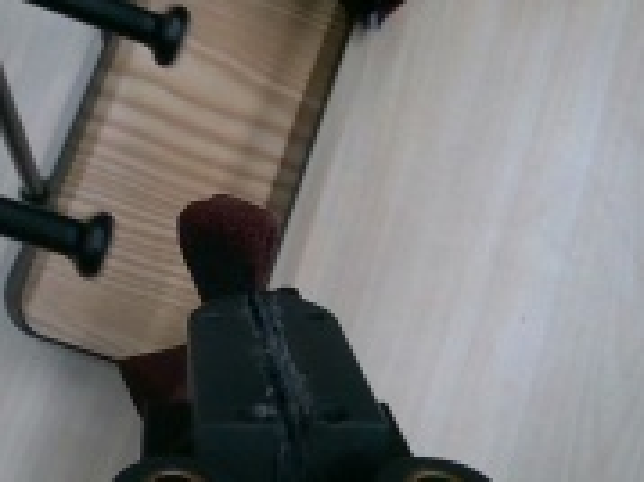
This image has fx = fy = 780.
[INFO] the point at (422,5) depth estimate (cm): 38.9
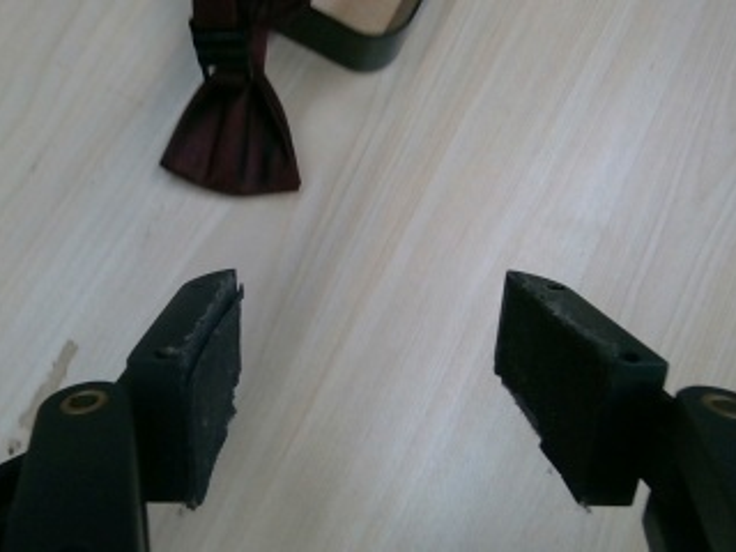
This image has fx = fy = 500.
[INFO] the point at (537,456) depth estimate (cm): 22.1
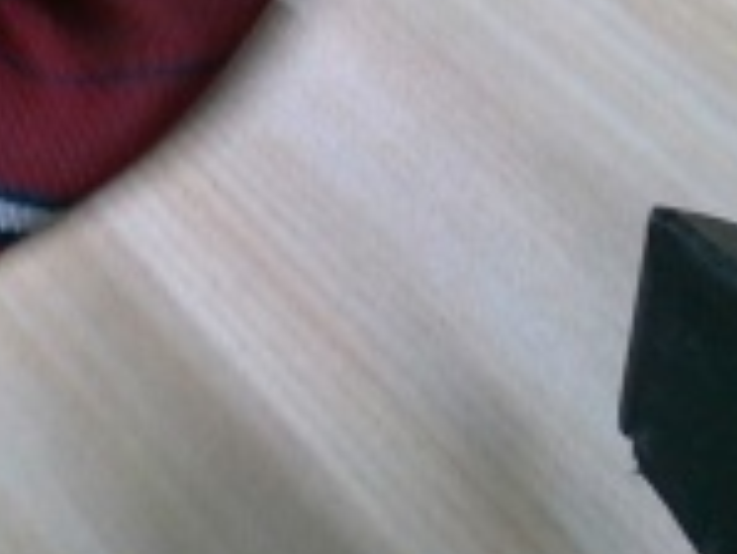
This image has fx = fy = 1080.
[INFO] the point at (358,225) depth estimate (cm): 13.6
